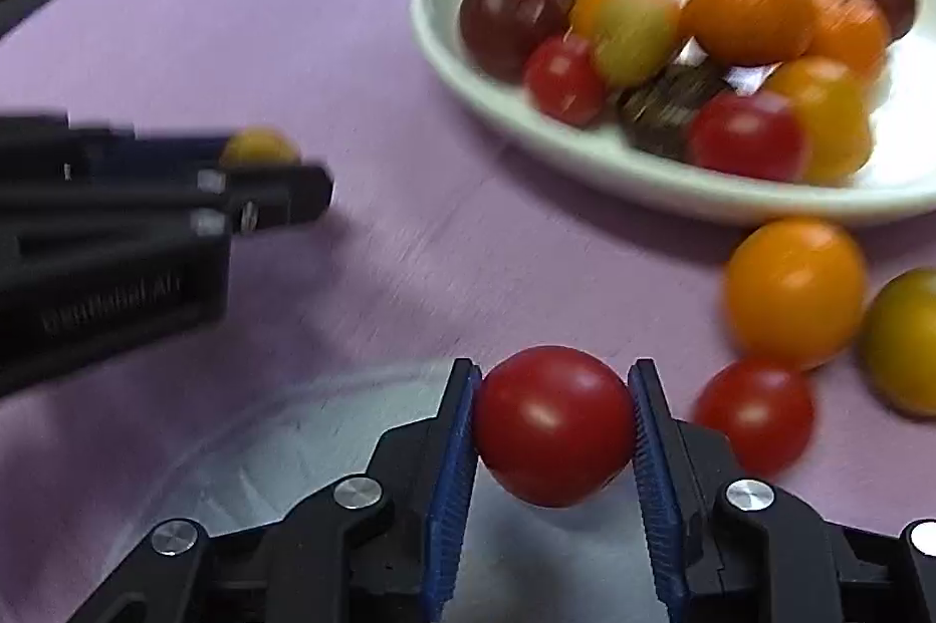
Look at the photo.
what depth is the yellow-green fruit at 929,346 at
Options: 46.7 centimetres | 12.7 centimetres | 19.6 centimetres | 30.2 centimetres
12.7 centimetres
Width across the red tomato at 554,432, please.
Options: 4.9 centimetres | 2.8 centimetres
2.8 centimetres
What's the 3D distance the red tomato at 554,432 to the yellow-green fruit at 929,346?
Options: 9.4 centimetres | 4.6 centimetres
9.4 centimetres
